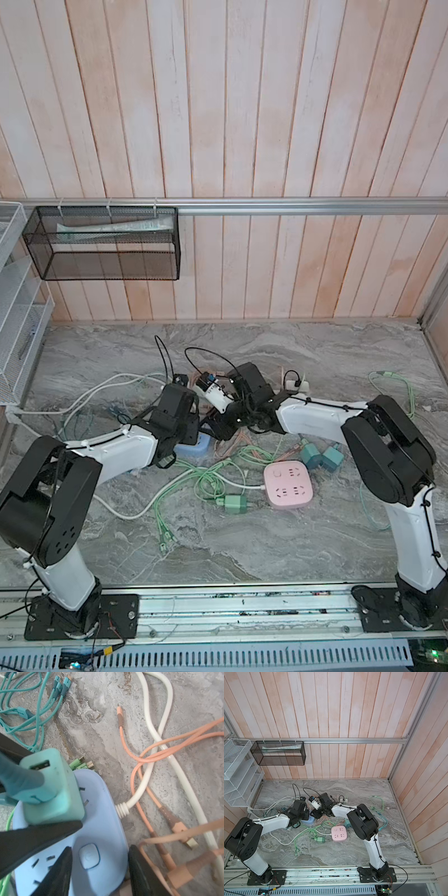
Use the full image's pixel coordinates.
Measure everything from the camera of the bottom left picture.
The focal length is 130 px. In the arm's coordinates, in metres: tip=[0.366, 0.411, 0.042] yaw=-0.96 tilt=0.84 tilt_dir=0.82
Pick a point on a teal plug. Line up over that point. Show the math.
Teal plug: at (55, 807)
Spot straight below the gripper: (98, 853)
Error right in the picture ≈ -0.012 m
Error up in the picture ≈ 0.026 m
Picture right, in the arm's axes = (cos(yaw), sin(yaw)) = (cos(-0.96), sin(-0.96)) = (0.574, -0.819)
Picture up, in the arm's axes = (-sin(yaw), cos(yaw)) = (0.819, 0.574)
Move = error right · picture right + error up · picture up = -0.012 · (0.574, -0.819) + 0.026 · (0.819, 0.574) = (0.014, 0.025) m
Goal = tip + move = (0.366, 0.411) + (0.014, 0.025) = (0.380, 0.436) m
Length of the move = √(0.014² + 0.025²) = 0.029 m
Lined up already (within 0.02 m)? 0.029 ≥ 0.02, so no
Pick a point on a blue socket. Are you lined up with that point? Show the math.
Blue socket: at (104, 807)
Spot straight below the gripper: (98, 853)
Error right in the picture ≈ 0.005 m
Error up in the picture ≈ 0.032 m
Picture right, in the arm's axes = (cos(yaw), sin(yaw)) = (cos(-0.96), sin(-0.96)) = (0.574, -0.819)
Picture up, in the arm's axes = (-sin(yaw), cos(yaw)) = (0.819, 0.574)
Move = error right · picture right + error up · picture up = 0.005 · (0.574, -0.819) + 0.032 · (0.819, 0.574) = (0.029, 0.014) m
Goal = tip + move = (0.366, 0.411) + (0.029, 0.014) = (0.395, 0.425) m
Length of the move = √(0.029² + 0.014²) = 0.032 m
Lined up (within 0.02 m)? 0.032 ≥ 0.02, so no
